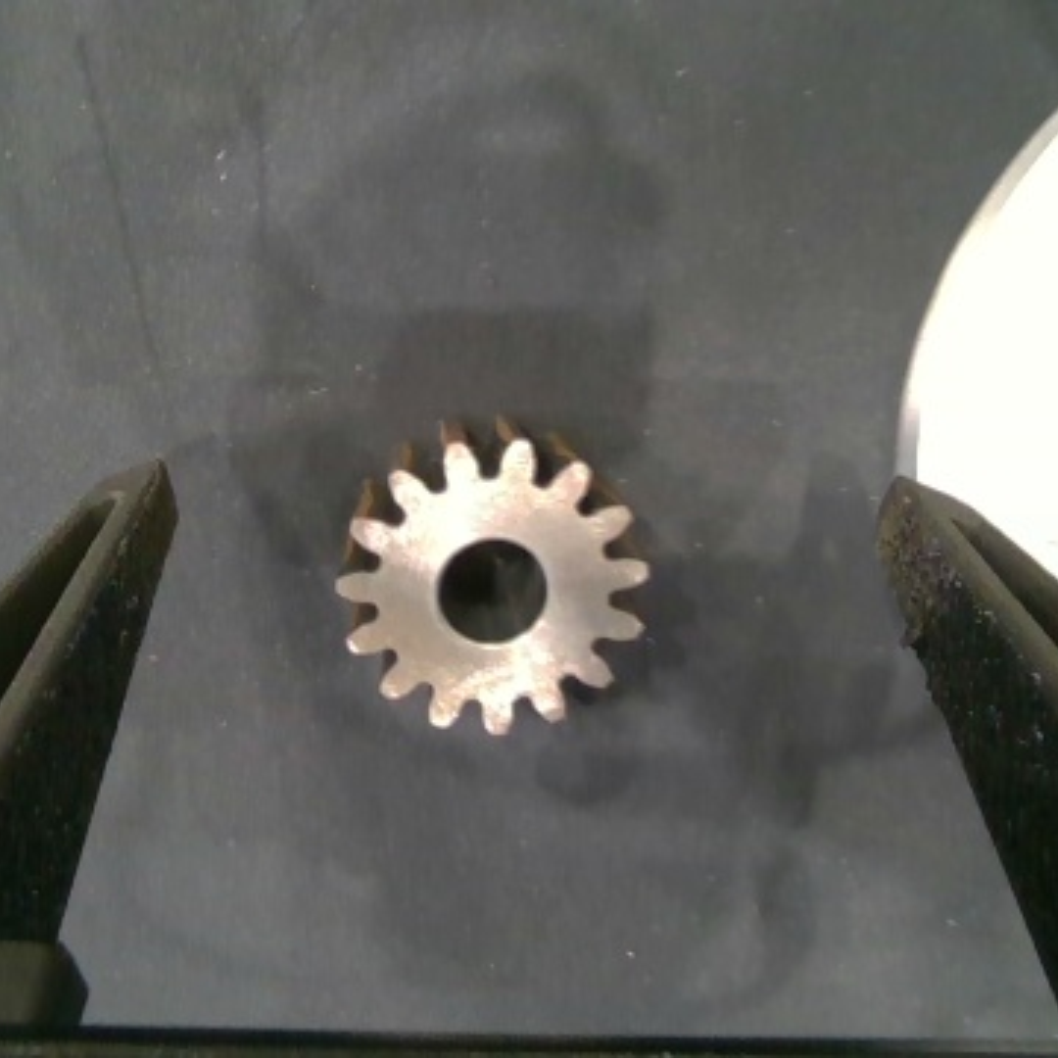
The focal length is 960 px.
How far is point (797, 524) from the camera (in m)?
0.16
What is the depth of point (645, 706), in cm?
16.5
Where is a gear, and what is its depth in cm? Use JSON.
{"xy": [483, 577], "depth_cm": 15.8}
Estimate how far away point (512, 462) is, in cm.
12.7
